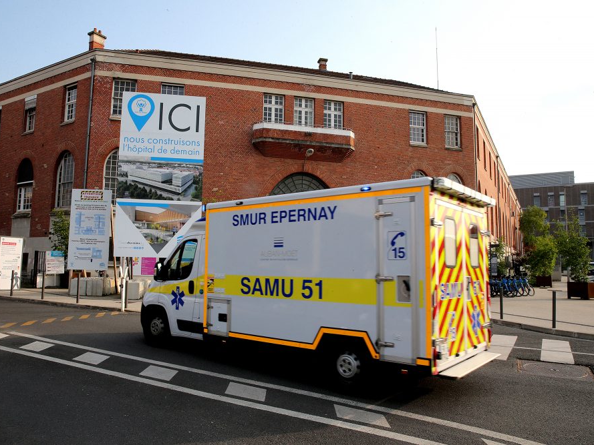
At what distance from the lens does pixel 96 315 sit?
1330cm

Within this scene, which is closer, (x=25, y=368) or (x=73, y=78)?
(x=25, y=368)

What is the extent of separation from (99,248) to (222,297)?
10.4m

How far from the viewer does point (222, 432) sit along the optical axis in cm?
441

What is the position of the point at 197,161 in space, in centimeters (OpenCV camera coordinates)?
(-324, -198, 1459)

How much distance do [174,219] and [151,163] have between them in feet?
6.36

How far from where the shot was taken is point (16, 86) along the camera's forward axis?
28.3 m

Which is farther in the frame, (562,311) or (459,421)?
(562,311)

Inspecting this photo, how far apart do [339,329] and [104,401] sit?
295cm

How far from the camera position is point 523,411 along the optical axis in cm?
529

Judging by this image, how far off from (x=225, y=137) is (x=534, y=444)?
2241 centimetres

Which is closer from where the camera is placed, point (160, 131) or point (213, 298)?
point (213, 298)

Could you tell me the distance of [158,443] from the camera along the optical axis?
4.09 m

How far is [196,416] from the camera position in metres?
4.83

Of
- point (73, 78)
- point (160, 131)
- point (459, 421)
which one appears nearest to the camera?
point (459, 421)

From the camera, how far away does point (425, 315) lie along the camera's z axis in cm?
520

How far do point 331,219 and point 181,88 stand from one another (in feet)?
69.8

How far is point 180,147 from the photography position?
14488 millimetres

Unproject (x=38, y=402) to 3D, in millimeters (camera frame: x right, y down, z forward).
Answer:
(-2982, 2080, 5118)

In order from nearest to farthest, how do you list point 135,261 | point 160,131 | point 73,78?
1. point 160,131
2. point 135,261
3. point 73,78

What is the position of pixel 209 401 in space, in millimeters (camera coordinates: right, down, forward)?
(-1046, 2137, 5364)

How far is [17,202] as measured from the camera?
88.8 ft

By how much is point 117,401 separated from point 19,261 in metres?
18.5
